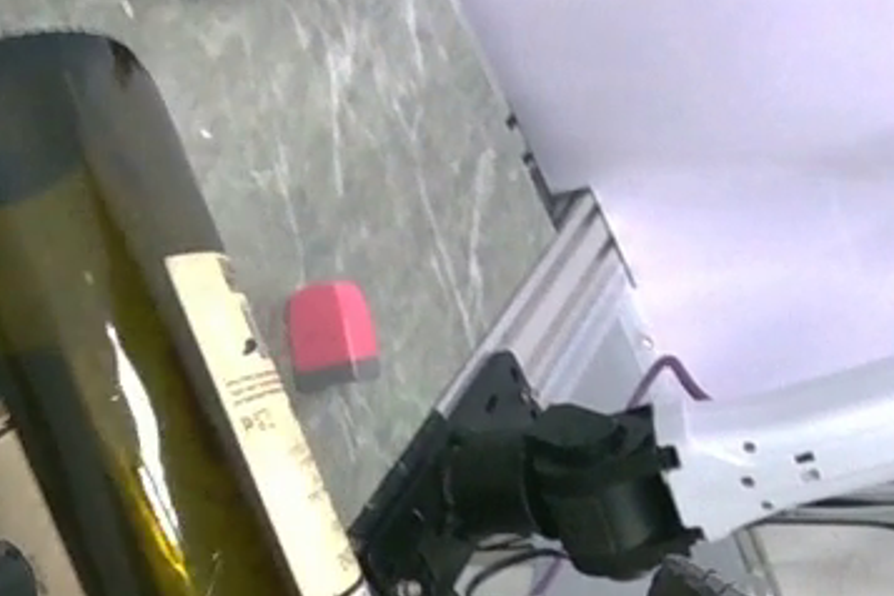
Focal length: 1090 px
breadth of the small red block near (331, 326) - 4.7 cm
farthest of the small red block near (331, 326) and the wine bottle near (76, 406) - the small red block
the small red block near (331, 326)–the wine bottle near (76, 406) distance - 34.6 cm
